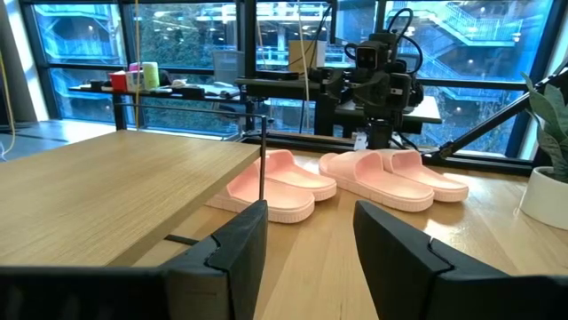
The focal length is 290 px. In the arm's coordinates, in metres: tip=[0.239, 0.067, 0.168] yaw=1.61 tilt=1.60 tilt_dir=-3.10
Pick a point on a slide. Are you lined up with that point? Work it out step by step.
Slide: pixel (353, 168)
Going straight down, the gripper lands at: (305, 302)
Error right in the picture: about 0.118 m
Error up in the picture: about 0.411 m
Picture right, in the arm's axes = (cos(yaw), sin(yaw)) = (cos(1.61), sin(1.61)) = (-0.039, 0.999)
Picture up, in the arm's axes = (-sin(yaw), cos(yaw)) = (-0.999, -0.039)
Move = error right * picture right + error up * picture up = 0.118 * (-0.039, 0.999) + 0.411 * (-0.999, -0.039) = (-0.415, 0.102) m
New position = tip + move = (0.239, 0.067) + (-0.415, 0.102) = (-0.176, 0.169) m
Length of the move = sqrt((-0.415)^2 + 0.102^2) = 0.427 m
Lined up (within 0.02 m)? 0.427 >= 0.02, so no
